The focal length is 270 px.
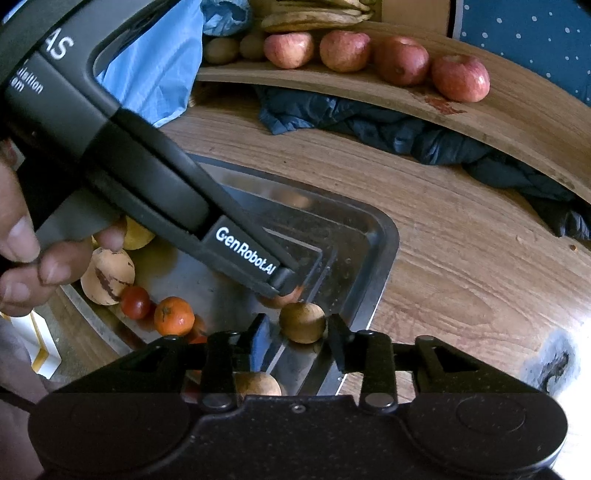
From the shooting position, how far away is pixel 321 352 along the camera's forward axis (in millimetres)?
168

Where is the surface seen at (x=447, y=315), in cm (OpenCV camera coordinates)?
(10.8, 4.5, 17.7)

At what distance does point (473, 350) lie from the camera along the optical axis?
0.519 ft

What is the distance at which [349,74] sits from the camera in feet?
0.926

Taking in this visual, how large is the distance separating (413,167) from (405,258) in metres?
0.123

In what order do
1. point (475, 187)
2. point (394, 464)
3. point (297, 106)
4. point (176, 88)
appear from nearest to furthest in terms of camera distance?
point (394, 464)
point (475, 187)
point (297, 106)
point (176, 88)

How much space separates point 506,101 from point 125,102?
516mm

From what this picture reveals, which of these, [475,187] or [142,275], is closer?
[142,275]

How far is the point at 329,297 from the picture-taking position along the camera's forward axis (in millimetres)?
192

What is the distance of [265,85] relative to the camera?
1.063 feet

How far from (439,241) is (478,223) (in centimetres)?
5.6

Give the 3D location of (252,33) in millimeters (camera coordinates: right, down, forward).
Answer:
(-67, -328, 311)

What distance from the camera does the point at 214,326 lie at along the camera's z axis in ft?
0.607

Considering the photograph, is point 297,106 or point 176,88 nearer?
point 297,106

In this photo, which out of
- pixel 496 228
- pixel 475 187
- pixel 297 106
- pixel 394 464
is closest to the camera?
pixel 394 464

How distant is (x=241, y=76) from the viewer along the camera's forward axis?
310mm

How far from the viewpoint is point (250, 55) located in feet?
1.065

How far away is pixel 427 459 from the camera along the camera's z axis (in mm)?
35

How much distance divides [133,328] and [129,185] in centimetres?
17.2

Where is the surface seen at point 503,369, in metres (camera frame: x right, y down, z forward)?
(0.149, 0.084, 0.146)

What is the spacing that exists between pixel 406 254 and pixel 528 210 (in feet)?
0.589

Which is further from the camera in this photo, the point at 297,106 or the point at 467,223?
the point at 297,106

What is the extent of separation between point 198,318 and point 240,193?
128 millimetres
